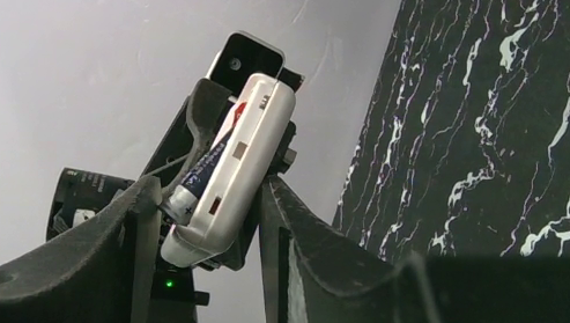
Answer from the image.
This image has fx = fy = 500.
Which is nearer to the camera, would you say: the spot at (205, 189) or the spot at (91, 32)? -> the spot at (205, 189)
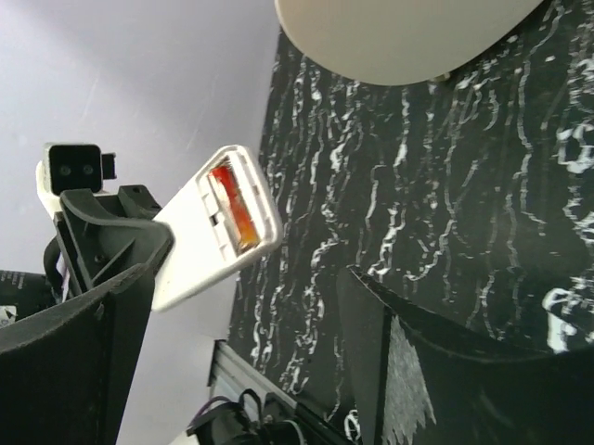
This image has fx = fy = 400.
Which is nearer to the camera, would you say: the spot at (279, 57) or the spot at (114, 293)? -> the spot at (114, 293)
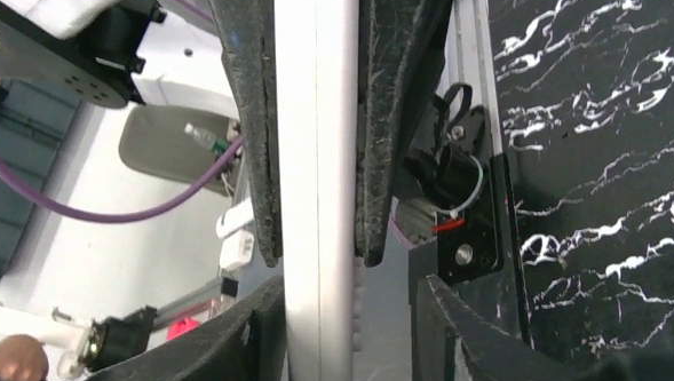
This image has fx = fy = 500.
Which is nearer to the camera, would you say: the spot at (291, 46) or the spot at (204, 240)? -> the spot at (291, 46)
